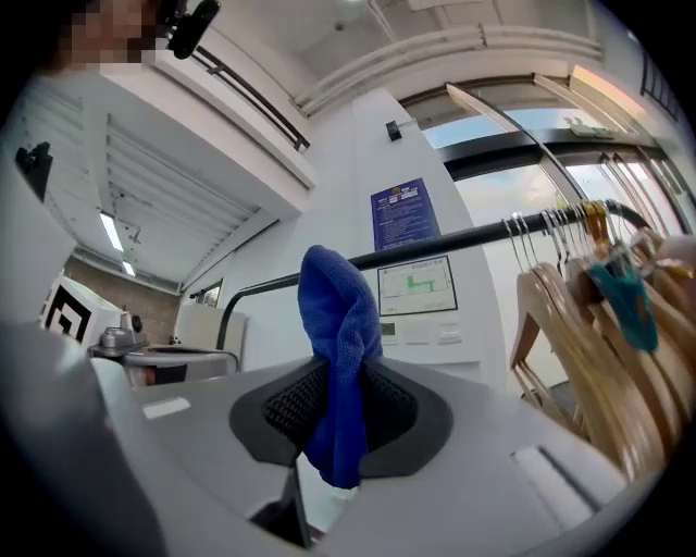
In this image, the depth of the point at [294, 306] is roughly 95.5 cm.
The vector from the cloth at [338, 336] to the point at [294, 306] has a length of 92.5 cm.
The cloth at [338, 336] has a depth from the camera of 9.8 cm.
